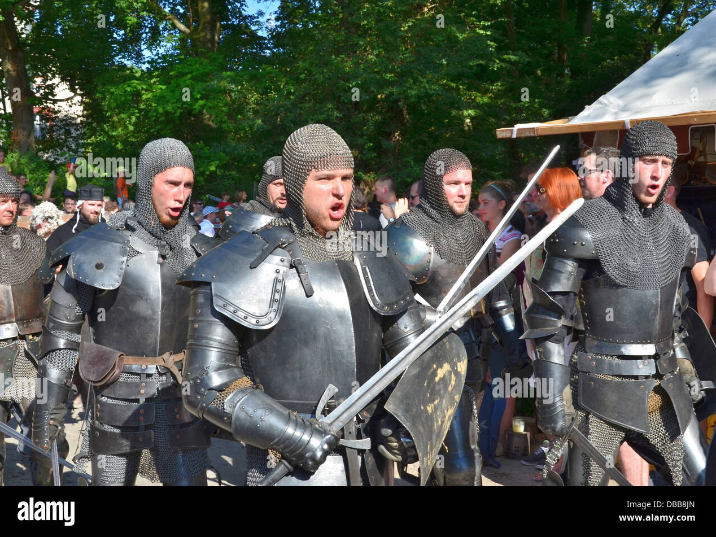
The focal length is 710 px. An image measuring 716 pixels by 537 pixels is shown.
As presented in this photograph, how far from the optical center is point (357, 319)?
2688mm

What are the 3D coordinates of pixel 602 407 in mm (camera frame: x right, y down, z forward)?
(1233, 703, 3579)

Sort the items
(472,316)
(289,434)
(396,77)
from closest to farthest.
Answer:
(289,434) < (472,316) < (396,77)

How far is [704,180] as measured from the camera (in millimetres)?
6617

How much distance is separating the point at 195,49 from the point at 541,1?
8264 mm

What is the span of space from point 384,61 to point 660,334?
1016 centimetres

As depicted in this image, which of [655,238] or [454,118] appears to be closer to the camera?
[655,238]

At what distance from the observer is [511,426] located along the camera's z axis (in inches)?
241

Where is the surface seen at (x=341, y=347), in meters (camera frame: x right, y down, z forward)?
(-0.06, 0.29, 2.62)

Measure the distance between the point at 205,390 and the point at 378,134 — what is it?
12.2m

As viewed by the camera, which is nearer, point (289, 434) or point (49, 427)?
point (289, 434)

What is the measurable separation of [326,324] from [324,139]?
2.32 feet

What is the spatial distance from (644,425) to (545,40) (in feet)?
44.0

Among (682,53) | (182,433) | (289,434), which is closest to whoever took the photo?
(289,434)

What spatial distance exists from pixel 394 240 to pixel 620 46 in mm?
11086

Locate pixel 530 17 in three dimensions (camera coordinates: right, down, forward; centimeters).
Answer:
(384, -557, 1579)

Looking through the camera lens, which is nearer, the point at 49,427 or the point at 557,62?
the point at 49,427

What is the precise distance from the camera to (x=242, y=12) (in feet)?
59.9

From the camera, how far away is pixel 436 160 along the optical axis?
190 inches

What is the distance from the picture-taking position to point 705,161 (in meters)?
6.54

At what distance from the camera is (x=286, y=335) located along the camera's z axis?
2593 mm

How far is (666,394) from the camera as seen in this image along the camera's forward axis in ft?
12.0

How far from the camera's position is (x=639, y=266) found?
359 cm
